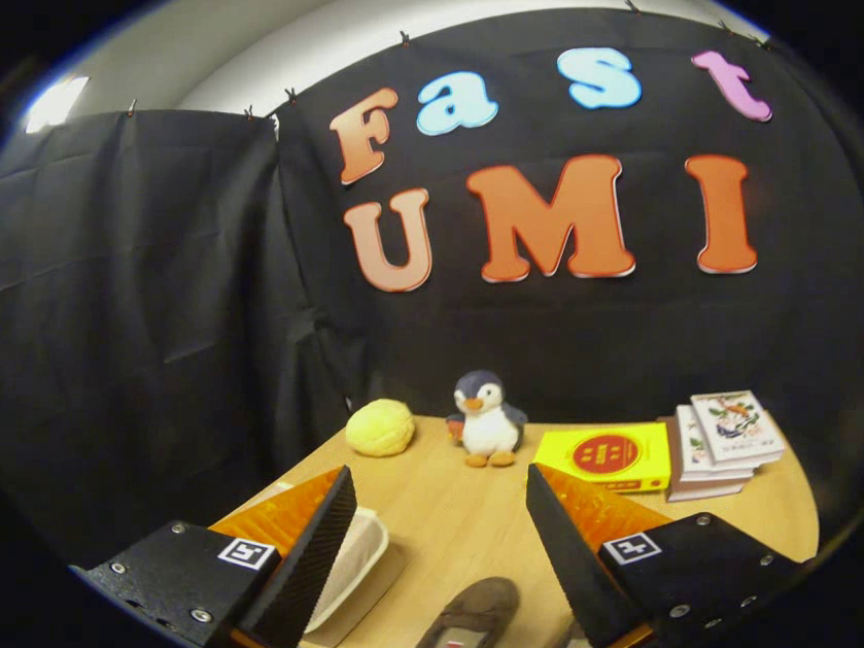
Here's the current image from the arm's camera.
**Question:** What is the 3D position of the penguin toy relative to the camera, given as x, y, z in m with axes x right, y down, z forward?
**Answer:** [0.100, 0.206, 0.674]

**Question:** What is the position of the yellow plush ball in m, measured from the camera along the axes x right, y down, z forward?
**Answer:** [-0.134, 0.246, 0.731]

